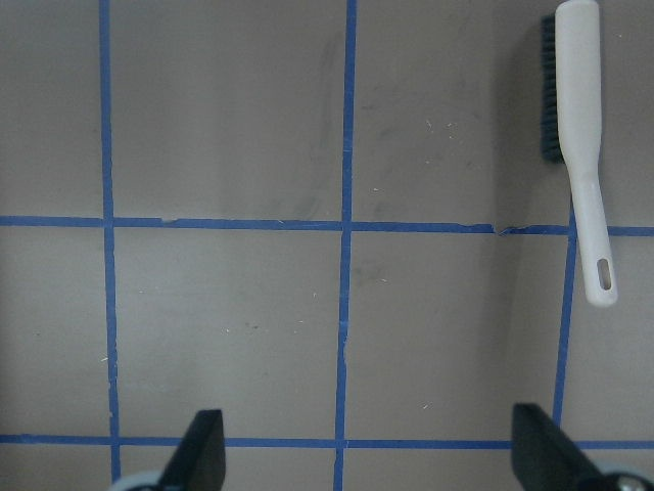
Input: Depth estimate for the surface at (56, 368), please. Roughly is fine.
Output: I'd estimate 504 mm.
Input: How far into the scene is the surface at (444, 130), counting from the camera? Roughly is fine.
Output: Its depth is about 478 mm.
Input: From the camera, how far is the surface at (31, 362)? Roughly is fine.
Output: I'd estimate 503 mm.
Input: Distance from the surface at (262, 423) to the surface at (31, 362)? Roughly is fine.
Output: ~254 mm
